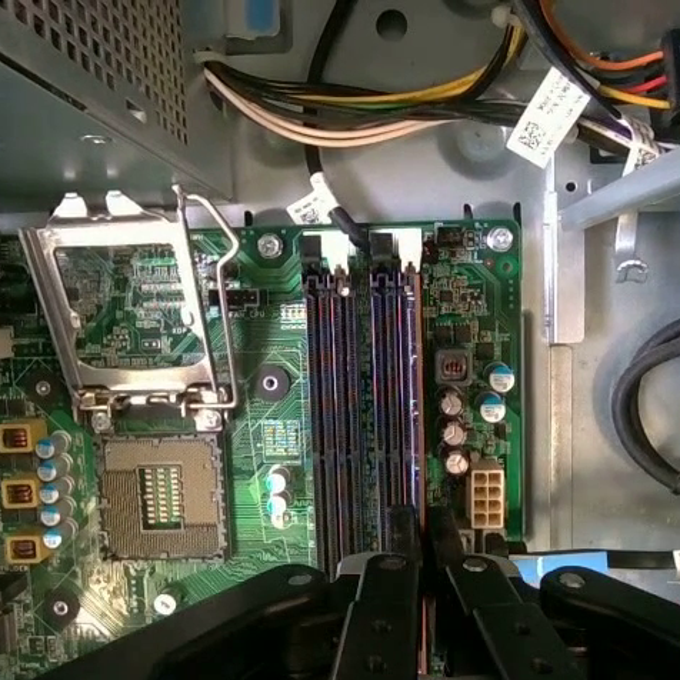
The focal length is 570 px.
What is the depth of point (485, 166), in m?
0.186
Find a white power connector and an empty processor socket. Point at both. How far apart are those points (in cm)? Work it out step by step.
White power connector: pixel (482, 500), depth ≈ 17.6 cm
Empty processor socket: pixel (160, 493), depth ≈ 18.5 cm
Offset across the image ≈ 10.4 cm
Depth offset = 18.5 − 17.6 = 0.9 cm
Straight-line distance = √(offset across the image² + depth offset²) = √(10.4² + 0.9²) = 10.4 cm
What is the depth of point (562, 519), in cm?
19.9
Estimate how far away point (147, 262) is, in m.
0.180
